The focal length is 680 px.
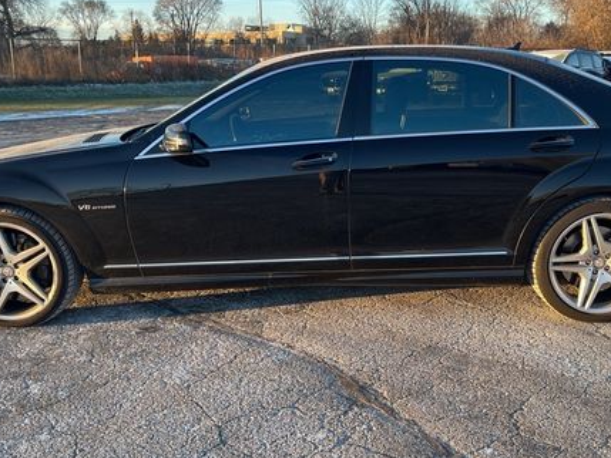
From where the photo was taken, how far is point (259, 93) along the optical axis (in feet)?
13.2

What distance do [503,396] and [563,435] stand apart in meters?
0.39

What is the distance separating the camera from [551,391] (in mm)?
3182

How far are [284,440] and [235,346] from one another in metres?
0.98

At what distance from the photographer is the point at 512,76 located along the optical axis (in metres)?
3.90

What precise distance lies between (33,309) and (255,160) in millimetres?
1603

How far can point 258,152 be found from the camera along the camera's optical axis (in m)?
3.87

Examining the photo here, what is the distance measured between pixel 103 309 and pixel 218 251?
3.25ft

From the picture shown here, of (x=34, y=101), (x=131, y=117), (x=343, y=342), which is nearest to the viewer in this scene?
(x=343, y=342)

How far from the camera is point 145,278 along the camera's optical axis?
158 inches

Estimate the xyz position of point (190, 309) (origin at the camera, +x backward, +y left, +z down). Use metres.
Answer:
(-4.39, 0.74, 0.51)

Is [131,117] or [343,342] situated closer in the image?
[343,342]

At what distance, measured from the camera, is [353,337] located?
3.83m

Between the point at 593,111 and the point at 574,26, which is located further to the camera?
the point at 574,26

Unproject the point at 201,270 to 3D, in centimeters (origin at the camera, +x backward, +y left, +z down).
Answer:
(-399, 60, 24)

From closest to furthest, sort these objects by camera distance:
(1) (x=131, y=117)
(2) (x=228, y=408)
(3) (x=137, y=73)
(2) (x=228, y=408) → (1) (x=131, y=117) → (3) (x=137, y=73)

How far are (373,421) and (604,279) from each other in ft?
5.92

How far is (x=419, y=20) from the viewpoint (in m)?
52.1

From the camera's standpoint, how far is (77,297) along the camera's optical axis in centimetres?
463

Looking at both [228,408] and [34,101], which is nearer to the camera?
[228,408]

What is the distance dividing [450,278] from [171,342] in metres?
1.65

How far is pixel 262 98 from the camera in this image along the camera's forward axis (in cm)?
406

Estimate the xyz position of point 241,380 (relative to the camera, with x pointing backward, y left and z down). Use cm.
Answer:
(-339, 32, 75)
